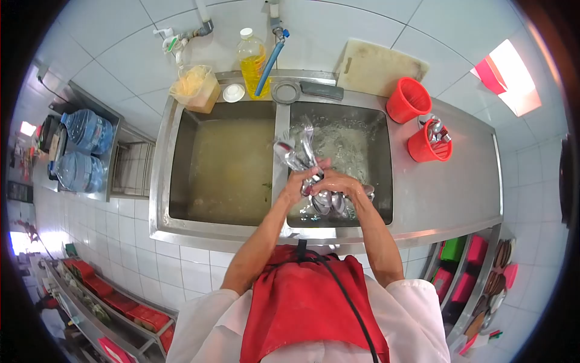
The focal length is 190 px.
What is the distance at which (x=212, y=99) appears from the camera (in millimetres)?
600

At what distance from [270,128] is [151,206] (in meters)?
0.605

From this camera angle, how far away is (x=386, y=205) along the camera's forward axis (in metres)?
0.666

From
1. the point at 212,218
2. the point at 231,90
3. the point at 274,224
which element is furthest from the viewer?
the point at 212,218

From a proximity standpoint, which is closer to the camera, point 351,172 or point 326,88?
point 326,88

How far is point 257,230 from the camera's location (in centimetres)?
43.6

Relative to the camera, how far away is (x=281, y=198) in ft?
1.590

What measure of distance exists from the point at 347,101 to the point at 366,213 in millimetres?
475

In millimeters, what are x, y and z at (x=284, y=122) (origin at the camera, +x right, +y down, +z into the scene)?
(-22, -207, 636)

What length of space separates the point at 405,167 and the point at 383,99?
30.0cm

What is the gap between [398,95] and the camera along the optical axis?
536 millimetres

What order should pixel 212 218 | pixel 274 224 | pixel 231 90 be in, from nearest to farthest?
pixel 274 224, pixel 231 90, pixel 212 218

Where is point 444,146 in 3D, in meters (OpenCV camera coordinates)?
(0.600, -0.134, 0.526)

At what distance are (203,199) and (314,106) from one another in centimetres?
62.1

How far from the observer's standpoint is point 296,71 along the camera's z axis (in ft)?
2.165

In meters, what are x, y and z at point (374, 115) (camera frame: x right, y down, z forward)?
(0.392, -0.305, 0.763)

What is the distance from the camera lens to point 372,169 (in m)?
0.784

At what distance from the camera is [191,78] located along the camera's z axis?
504 mm

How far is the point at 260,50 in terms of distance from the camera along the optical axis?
1.359 ft

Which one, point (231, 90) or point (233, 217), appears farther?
point (233, 217)

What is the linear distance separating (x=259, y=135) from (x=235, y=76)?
28.6 cm

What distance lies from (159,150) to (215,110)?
284 mm
